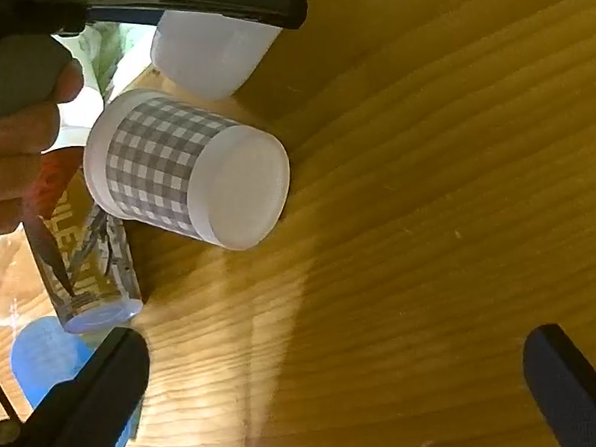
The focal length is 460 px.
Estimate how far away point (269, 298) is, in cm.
21.3
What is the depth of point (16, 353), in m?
0.264
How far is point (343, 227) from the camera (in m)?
0.196
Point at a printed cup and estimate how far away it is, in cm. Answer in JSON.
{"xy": [179, 167], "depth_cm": 17.8}
